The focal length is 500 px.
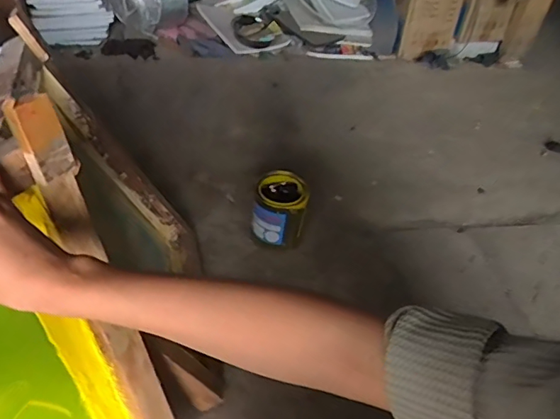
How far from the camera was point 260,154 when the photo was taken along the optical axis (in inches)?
52.28

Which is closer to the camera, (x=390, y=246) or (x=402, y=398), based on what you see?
(x=402, y=398)

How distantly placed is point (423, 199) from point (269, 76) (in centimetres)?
70.4

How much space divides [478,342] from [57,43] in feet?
5.304

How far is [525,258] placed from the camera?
1132mm

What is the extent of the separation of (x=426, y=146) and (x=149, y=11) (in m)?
0.974

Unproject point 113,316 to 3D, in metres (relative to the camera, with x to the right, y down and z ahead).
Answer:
(-0.117, 0.075, 0.351)

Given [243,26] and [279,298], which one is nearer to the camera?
[279,298]

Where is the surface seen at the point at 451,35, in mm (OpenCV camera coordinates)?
(729, -741, 2114)

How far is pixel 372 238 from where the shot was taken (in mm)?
1070

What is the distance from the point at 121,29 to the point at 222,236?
0.980 m

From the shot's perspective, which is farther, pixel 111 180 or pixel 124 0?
pixel 124 0

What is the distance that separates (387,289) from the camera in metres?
1.031

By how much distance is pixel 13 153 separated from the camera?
1.322 ft

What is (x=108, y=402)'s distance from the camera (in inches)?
22.57

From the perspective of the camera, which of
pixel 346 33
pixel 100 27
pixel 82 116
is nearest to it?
pixel 82 116

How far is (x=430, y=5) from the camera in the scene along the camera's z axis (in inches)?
76.95

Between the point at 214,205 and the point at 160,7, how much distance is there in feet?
2.845

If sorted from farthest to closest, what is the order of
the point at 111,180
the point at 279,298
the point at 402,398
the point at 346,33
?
the point at 346,33
the point at 111,180
the point at 279,298
the point at 402,398

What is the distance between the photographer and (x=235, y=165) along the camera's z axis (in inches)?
53.34

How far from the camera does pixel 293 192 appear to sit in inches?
40.49

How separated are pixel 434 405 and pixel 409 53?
2.187 m

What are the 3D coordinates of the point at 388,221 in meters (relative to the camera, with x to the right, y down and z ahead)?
(0.264, 0.030, 1.218)
